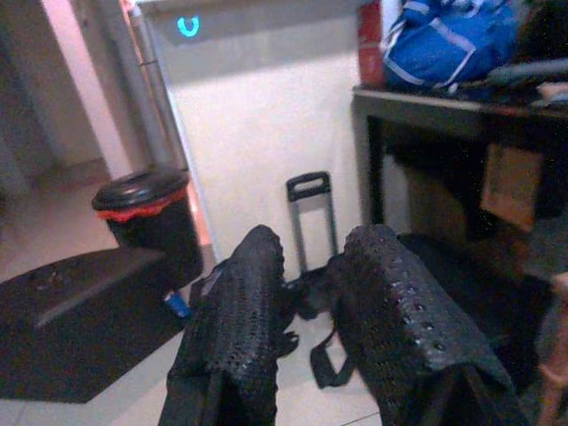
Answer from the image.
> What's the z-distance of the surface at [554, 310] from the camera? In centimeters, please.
56.6 centimeters
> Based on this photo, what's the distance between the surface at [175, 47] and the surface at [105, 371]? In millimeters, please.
888 millimeters
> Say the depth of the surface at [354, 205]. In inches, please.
48.8 inches
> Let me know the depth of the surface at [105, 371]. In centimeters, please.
95.9 centimeters
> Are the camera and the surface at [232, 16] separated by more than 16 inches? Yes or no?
yes
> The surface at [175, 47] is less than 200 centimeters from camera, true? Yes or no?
yes
